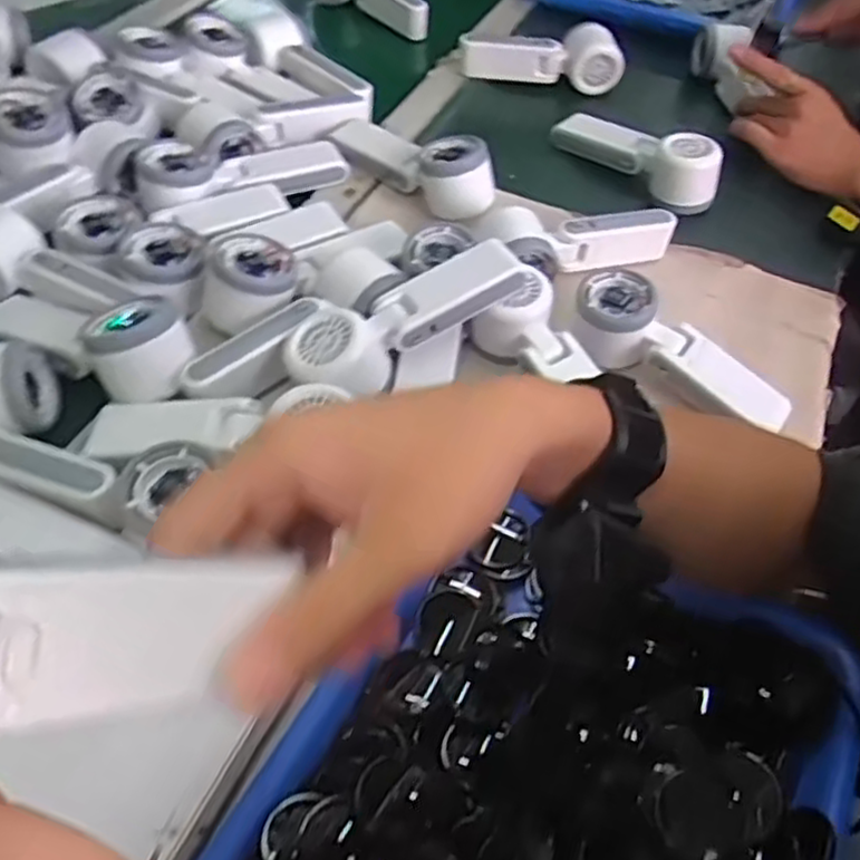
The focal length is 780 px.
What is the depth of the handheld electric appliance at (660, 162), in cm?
75.0
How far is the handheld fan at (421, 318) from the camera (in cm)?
53.0
